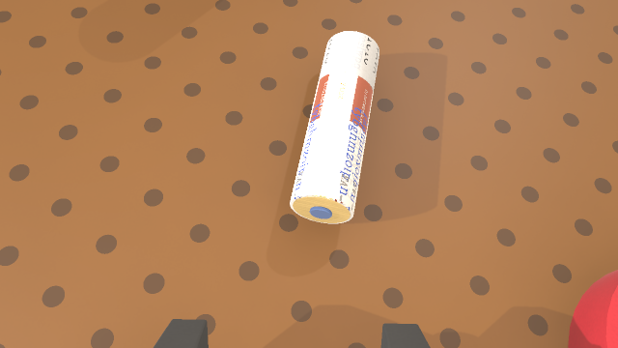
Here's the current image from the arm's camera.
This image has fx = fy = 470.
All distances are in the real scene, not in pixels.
The distance from pixel [236, 166] to pixel [577, 305] is 12.4 centimeters.
The distance from pixel [481, 254] to the battery near [337, 130] is 6.5 centimeters.
The distance from pixel [583, 55] to pixel [471, 299] is 12.7 centimeters.
The distance from pixel [185, 295] to pixel [530, 125] is 14.5 centimeters.
